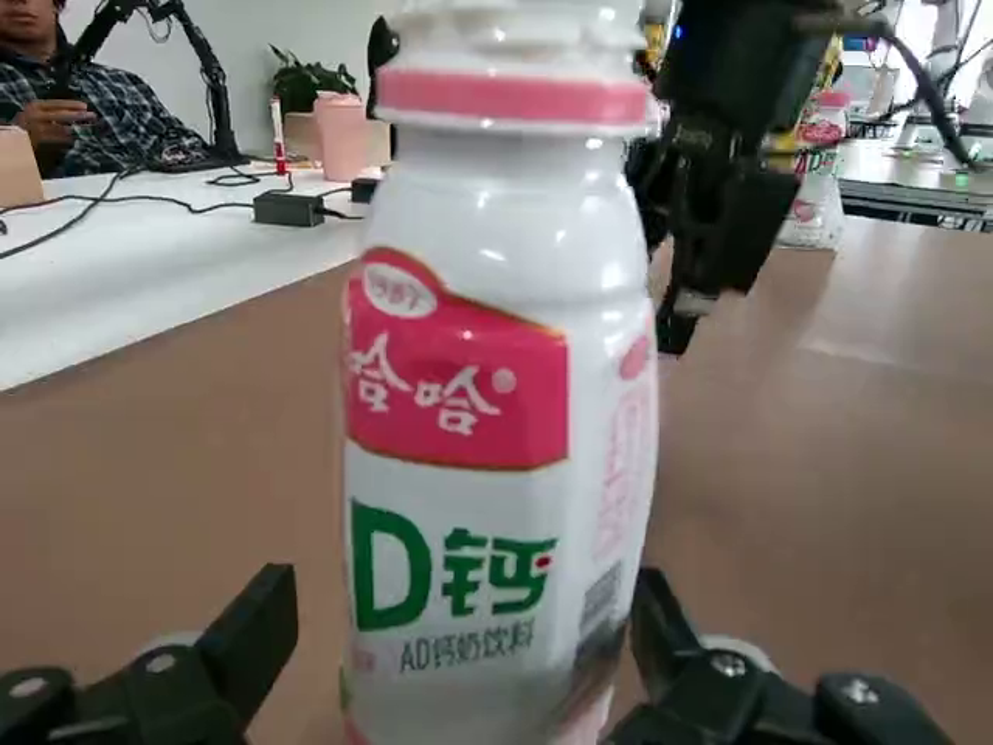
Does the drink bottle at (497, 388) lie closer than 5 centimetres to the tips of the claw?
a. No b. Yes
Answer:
a
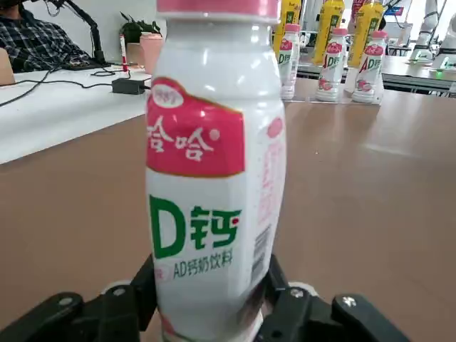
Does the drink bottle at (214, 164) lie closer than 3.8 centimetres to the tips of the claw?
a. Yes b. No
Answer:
b
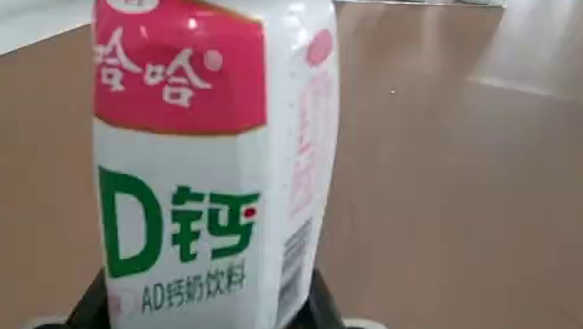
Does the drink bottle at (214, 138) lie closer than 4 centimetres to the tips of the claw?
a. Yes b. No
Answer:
b
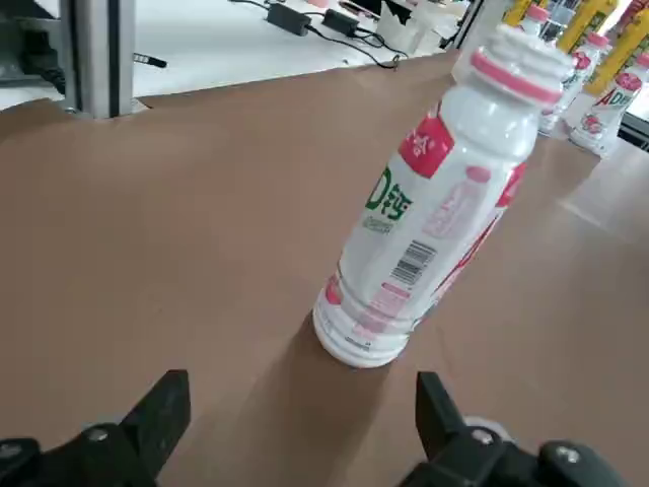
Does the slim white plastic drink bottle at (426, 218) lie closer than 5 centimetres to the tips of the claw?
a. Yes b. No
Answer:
b
